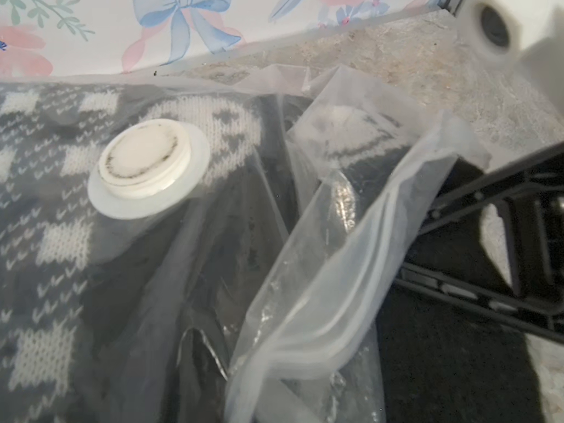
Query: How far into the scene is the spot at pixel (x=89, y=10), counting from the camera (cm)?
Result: About 41.3 centimeters from the camera.
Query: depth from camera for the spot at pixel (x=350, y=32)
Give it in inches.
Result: I'd estimate 23.8 inches.
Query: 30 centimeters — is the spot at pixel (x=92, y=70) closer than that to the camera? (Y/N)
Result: N.
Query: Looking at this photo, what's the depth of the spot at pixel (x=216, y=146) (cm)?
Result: 19.1 centimeters.
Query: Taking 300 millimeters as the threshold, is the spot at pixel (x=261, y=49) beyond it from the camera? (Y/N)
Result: Y.
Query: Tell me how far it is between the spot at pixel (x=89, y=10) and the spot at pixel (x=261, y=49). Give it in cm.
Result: Somewhere around 24.7 centimeters.
